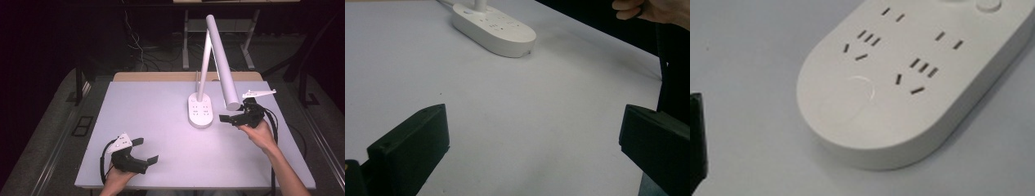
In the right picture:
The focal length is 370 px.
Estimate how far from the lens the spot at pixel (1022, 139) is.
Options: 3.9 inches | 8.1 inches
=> 8.1 inches
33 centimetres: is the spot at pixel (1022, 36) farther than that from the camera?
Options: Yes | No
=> No
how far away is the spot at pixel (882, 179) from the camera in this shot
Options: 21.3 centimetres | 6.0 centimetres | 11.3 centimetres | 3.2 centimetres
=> 21.3 centimetres
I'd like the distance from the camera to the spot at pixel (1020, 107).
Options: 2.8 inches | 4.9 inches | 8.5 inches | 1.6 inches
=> 8.5 inches
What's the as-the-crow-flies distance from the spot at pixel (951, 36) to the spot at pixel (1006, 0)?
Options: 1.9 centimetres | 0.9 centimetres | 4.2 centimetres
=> 4.2 centimetres
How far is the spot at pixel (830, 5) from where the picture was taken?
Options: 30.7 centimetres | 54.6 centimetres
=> 30.7 centimetres
